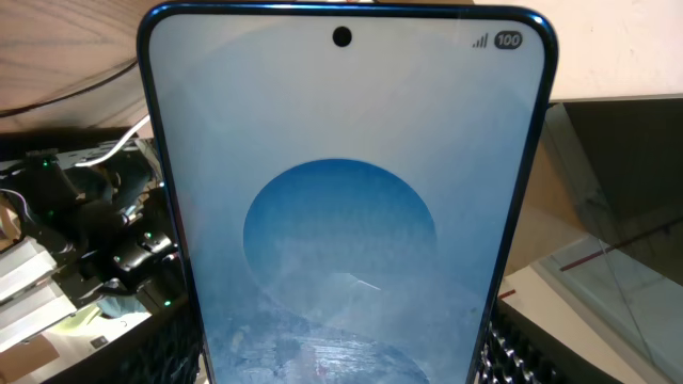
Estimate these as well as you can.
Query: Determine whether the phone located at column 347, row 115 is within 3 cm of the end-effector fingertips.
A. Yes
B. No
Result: B
